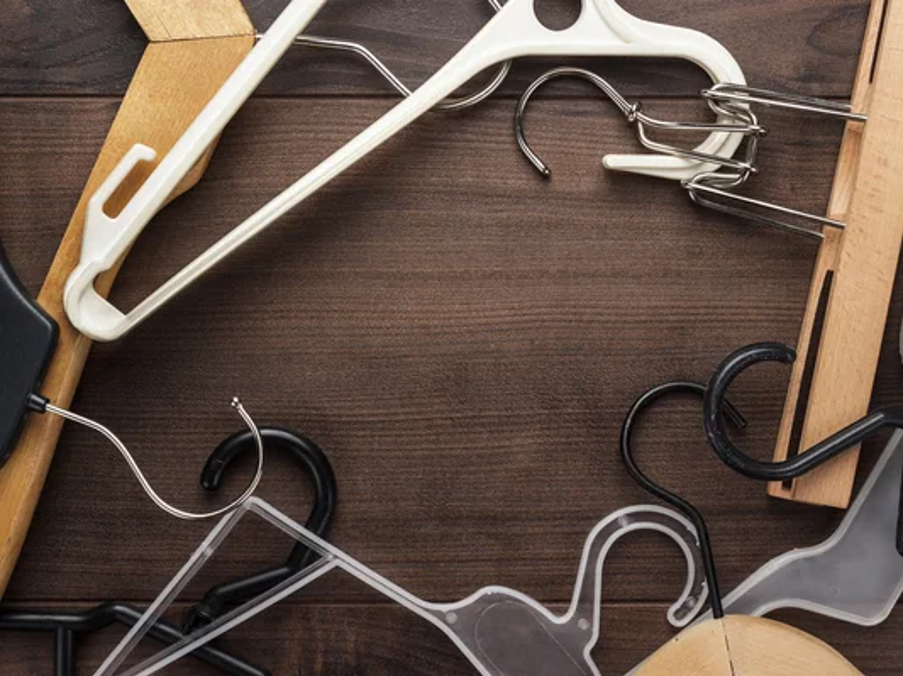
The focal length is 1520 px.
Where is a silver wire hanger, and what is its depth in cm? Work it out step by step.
Pixel: (725, 166)
Endpoints: (519, 105), (841, 224)
Span in the image = sqrt((841 - 519)^2 + (224 - 105)^2) = 343 px
Physical span: about 14.3 cm
Depth = focal length * physical span / span in the image = 1520 * 14.3 / 343 = 63.4 cm
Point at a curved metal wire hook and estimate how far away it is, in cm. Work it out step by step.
Pixel: (642, 124)
Endpoints: (517, 105), (763, 134)
Span in the image = sqrt((763 - 517)^2 + (134 - 105)^2) = 248 px
Physical span: about 10.3 cm
Depth = focal length * physical span / span in the image = 1520 * 10.3 / 248 = 63.1 cm
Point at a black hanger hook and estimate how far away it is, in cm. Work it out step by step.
Pixel: (668, 493)
Endpoints: (654, 388), (715, 617)
Span in the image = sqrt((715 - 654)^2 + (617 - 388)^2) = 237 px
Physical span: about 10.1 cm
Depth = focal length * physical span / span in the image = 1520 * 10.1 / 237 = 64.8 cm
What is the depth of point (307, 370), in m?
0.657
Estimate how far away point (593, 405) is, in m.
0.660
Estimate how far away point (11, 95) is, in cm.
64.6
